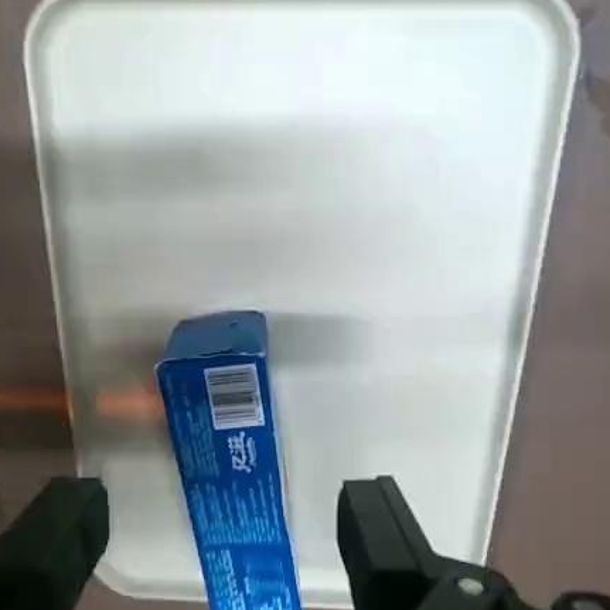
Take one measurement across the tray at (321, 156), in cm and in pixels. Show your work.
Physical size ≈ 27.2 cm
Opposite edges: (55, 297), (533, 292)
Apparent size = √((533 - 55)² + (297 - 292)²) = 478 px
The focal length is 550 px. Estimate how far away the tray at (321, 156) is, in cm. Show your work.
Distance from the camera = focal length · physical size / apparent size = 550 · 27.2 / 478 = 31.3 cm
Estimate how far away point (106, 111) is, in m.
0.285
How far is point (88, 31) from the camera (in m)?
0.272
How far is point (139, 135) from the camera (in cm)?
28.8
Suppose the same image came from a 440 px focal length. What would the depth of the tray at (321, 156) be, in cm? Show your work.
Distance from the camera = focal length · physical size / apparent size = 440 · 27.2 / 478 = 25.0 cm
